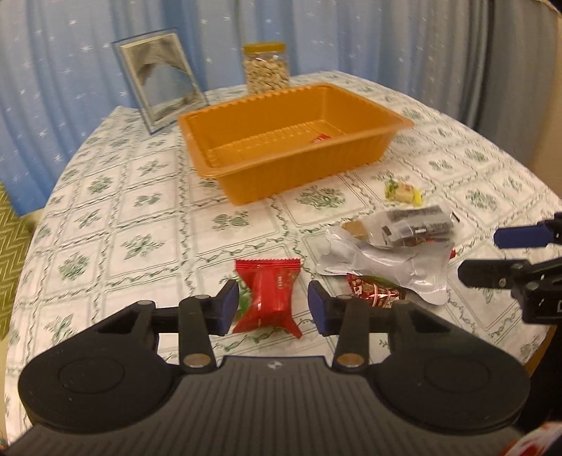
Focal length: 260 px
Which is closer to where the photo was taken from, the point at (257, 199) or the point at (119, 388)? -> the point at (119, 388)
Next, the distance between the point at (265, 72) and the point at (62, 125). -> 70.6 cm
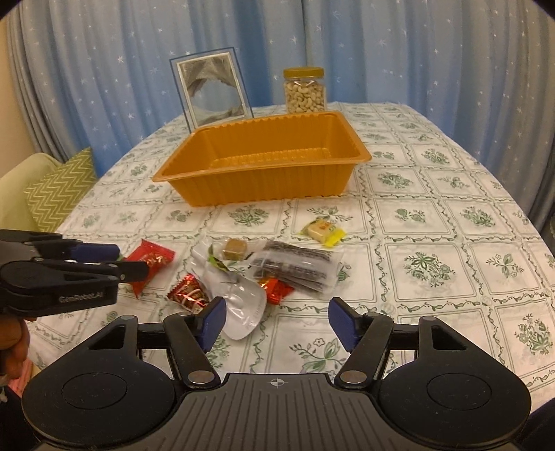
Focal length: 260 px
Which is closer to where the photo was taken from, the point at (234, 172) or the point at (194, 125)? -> the point at (234, 172)
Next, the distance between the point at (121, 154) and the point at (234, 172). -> 109.4 cm
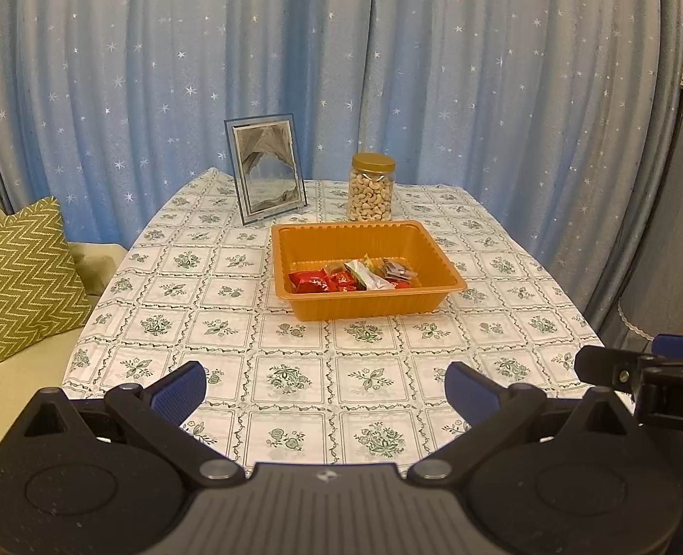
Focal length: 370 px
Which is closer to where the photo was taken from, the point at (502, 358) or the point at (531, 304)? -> the point at (502, 358)
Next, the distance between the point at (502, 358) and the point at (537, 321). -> 12.8 cm
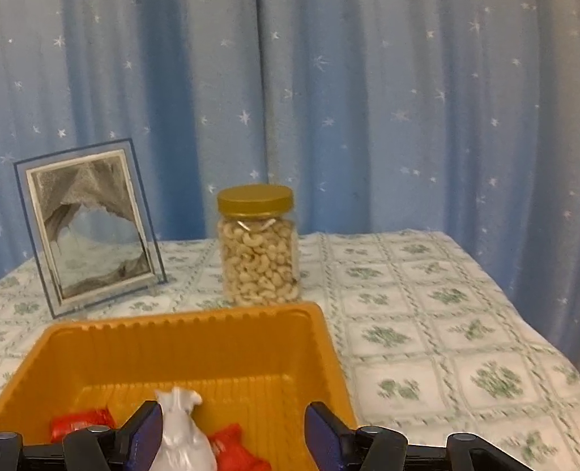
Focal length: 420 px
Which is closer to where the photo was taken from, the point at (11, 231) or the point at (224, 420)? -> the point at (224, 420)
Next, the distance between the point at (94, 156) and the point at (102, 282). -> 17.5 cm
